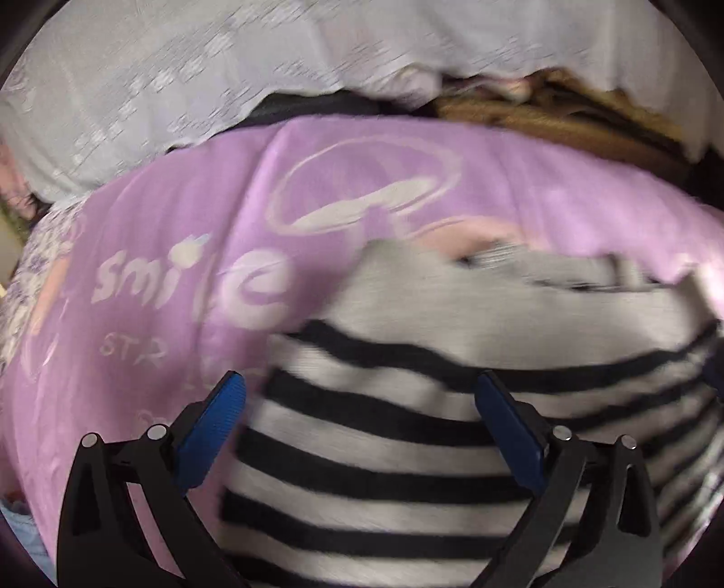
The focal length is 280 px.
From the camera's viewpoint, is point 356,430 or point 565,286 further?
point 565,286

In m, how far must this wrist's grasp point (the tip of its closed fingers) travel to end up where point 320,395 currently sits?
0.03

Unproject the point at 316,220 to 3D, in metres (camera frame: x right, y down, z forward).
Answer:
(-0.033, -0.059, 0.209)

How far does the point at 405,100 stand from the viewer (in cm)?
34.5

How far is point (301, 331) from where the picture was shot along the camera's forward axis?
0.12 meters

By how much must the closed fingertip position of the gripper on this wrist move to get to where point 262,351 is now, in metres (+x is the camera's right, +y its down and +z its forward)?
(-0.057, -0.002, 0.026)

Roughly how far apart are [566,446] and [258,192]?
0.879 ft

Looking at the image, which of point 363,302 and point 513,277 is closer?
point 363,302

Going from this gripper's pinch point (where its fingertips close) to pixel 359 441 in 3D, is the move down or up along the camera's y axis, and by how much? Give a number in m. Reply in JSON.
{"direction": "down", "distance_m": 0.021}

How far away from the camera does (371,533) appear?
80 millimetres

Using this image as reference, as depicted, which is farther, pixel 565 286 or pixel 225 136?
pixel 225 136

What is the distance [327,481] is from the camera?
0.09 m

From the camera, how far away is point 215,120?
0.36 meters

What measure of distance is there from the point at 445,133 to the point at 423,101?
0.567ft

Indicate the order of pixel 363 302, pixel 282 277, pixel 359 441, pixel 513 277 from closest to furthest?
pixel 359 441
pixel 363 302
pixel 513 277
pixel 282 277

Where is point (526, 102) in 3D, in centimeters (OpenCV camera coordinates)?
(27.9, -32.3, 31.5)

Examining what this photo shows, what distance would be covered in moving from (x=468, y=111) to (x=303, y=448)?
1.426ft

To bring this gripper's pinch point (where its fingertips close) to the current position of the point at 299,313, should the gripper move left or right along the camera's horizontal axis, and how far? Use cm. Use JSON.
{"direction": "left", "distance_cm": 3.6}

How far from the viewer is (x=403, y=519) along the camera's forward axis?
0.08 meters

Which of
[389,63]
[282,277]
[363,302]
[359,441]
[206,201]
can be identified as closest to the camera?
[359,441]

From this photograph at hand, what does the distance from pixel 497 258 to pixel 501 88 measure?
34.2cm

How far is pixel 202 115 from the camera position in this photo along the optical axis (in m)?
0.35

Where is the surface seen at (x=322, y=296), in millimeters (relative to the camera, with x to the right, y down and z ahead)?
(-22, 0, 176)

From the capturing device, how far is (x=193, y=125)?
35.8cm

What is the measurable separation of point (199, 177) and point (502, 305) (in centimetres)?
32.4

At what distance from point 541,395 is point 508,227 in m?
0.12

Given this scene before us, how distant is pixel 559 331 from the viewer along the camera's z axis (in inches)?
4.93
